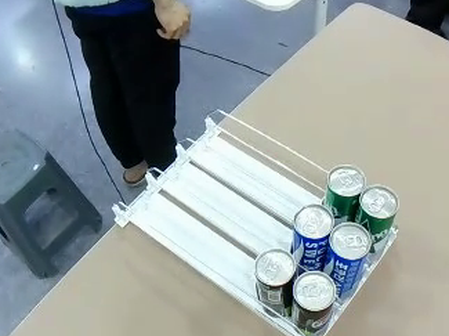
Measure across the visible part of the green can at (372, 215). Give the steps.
Actual span ~ 4.9 cm
Opposite edges: (357, 212), (394, 221)
Apparent span = sqrt((394 - 357)**2 + (221 - 212)**2) = 38 px
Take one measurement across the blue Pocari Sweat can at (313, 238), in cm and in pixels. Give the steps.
Actual span ~ 4.3 cm
Opposite edges: (294, 237), (328, 239)
Apparent span = sqrt((328 - 294)**2 + (239 - 237)**2) = 34 px
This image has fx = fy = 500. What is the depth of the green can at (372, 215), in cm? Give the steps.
Distance from the camera = focal length * actual span / apparent span = 500 * 4.9 / 38 = 64.5 cm
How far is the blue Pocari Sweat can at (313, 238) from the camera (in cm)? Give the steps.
Distance from the camera = focal length * actual span / apparent span = 500 * 4.3 / 34 = 63.2 cm
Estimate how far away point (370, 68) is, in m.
0.940
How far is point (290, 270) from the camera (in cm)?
60.6
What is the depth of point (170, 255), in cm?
76.2
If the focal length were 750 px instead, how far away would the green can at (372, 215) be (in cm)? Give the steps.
Distance from the camera = focal length * actual span / apparent span = 750 * 4.9 / 38 = 96.7 cm
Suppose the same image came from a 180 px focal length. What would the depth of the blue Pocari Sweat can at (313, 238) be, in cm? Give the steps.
Distance from the camera = focal length * actual span / apparent span = 180 * 4.3 / 34 = 22.8 cm
